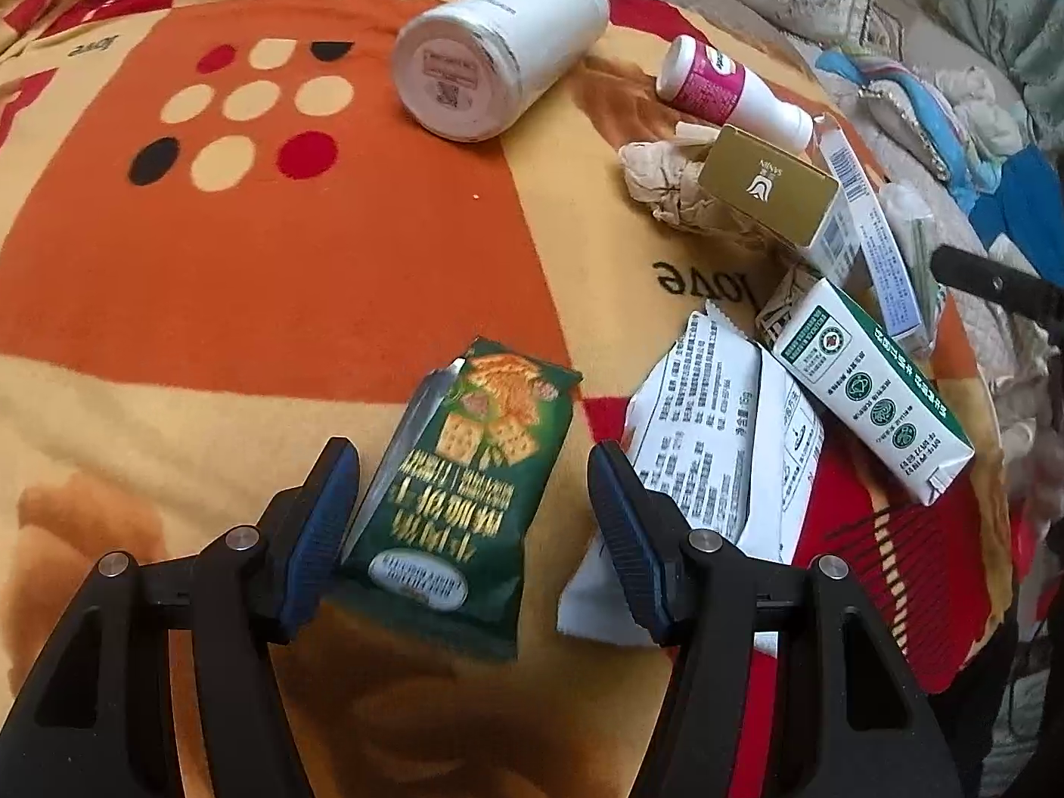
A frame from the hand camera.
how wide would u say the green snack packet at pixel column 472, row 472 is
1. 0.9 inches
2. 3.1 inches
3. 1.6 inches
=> 3
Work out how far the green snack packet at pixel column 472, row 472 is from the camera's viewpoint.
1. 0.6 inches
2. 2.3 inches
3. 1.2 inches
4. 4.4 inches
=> 4
